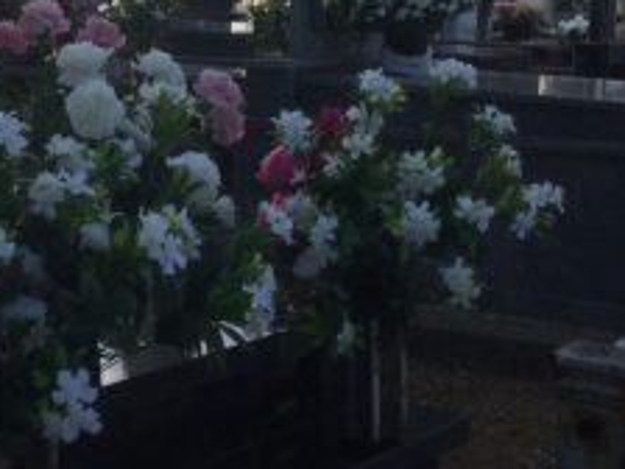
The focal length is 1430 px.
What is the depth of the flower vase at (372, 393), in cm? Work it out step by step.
Edge pixels: (378, 326), (383, 445)
Physical size: about 28.2 cm
Size in pixels = sqrt((383 - 378)^2 + (445 - 326)^2) = 119 px
Depth = focal length * physical size / size in pixels = 1430 * 28.2 / 119 = 338.9 cm
